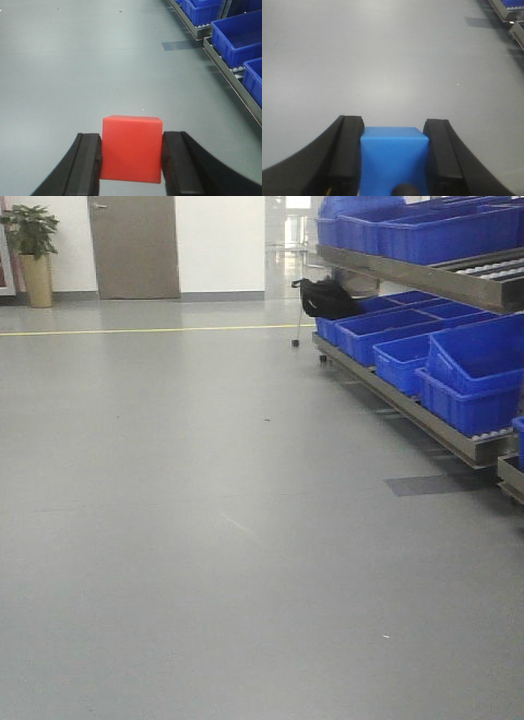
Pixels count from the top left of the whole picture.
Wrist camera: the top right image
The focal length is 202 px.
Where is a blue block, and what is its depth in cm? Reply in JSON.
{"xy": [394, 159], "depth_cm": 10.9}
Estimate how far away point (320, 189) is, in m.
0.07
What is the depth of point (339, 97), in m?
1.25
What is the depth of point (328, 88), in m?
1.28
